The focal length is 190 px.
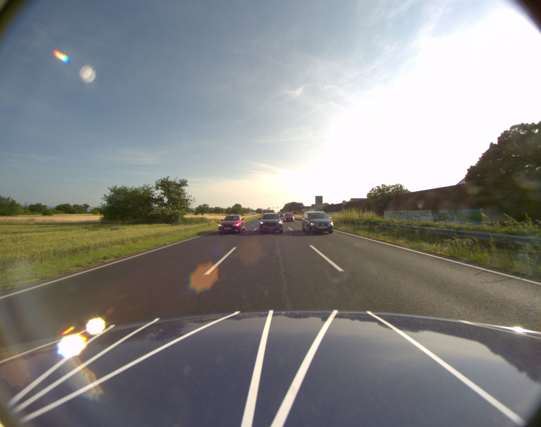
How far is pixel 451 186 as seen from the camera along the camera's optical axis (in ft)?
107

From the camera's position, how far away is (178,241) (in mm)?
12038

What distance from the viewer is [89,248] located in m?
10.2

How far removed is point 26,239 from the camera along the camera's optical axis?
13380mm

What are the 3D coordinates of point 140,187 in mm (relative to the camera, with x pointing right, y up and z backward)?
(-25337, 5355, -36699)

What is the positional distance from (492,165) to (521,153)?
2.23m

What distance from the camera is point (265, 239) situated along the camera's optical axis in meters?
12.1

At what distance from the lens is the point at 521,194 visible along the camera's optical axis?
19009 millimetres

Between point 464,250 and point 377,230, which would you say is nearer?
point 464,250

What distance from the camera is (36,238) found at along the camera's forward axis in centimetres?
1392

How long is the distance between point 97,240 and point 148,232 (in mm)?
5091

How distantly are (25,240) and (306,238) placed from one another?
18916mm

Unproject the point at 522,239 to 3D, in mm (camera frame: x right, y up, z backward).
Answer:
(7598, -715, -5754)

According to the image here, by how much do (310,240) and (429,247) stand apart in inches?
219

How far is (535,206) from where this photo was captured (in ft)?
72.4

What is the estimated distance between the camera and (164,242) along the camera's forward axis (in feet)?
37.9

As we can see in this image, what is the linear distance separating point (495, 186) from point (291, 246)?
88.6 feet

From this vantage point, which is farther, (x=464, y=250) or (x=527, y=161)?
(x=527, y=161)

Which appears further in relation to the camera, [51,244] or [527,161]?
[527,161]

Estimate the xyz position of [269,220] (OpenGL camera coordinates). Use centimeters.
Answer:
(-15, -40, -1550)

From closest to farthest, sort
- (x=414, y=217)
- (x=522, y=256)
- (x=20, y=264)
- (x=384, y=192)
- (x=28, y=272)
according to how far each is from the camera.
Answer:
(x=522, y=256) < (x=28, y=272) < (x=20, y=264) < (x=414, y=217) < (x=384, y=192)

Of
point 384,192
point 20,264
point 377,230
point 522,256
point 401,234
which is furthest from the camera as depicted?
point 384,192

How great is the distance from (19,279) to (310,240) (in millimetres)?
11048
